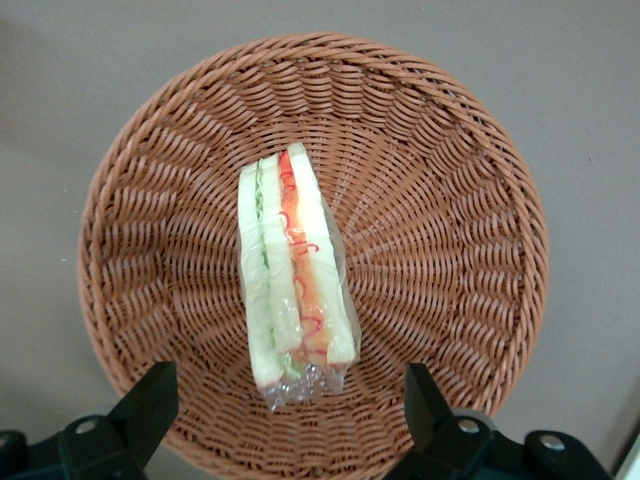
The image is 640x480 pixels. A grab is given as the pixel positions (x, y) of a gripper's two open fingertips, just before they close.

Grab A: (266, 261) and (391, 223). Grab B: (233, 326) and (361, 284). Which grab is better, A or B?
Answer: B

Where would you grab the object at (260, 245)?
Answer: [[230, 323], [365, 286]]

